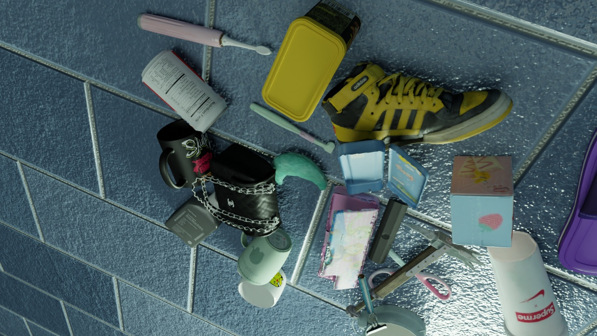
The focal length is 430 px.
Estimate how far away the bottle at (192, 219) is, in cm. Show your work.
Edges: (172, 232), (214, 193)
Actual size across the view: about 11.9 cm
Size in pixels = sqrt((214 - 172)^2 + (232 - 193)^2) = 57 px
Distance from the camera = focal length * actual size / size in pixels = 430 * 11.9 / 57 = 89.8 cm
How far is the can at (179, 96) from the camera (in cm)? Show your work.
Edges: (151, 60), (216, 120)
Actual size across the view: about 14.5 cm
Size in pixels = sqrt((216 - 151)^2 + (120 - 60)^2) = 88 px
Distance from the camera = focal length * actual size / size in pixels = 430 * 14.5 / 88 = 70.9 cm
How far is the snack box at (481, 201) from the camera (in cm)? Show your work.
Edges: (481, 155), (481, 246)
Actual size across the view: about 12.8 cm
Size in pixels = 246 - 155 = 91 px
Distance from the camera = focal length * actual size / size in pixels = 430 * 12.8 / 91 = 60.5 cm
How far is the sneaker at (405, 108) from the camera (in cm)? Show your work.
Edges: (323, 100), (512, 107)
Actual size across the view: about 24.7 cm
Size in pixels = sqrt((512 - 323)^2 + (107 - 100)^2) = 189 px
Distance from the camera = focal length * actual size / size in pixels = 430 * 24.7 / 189 = 56.2 cm
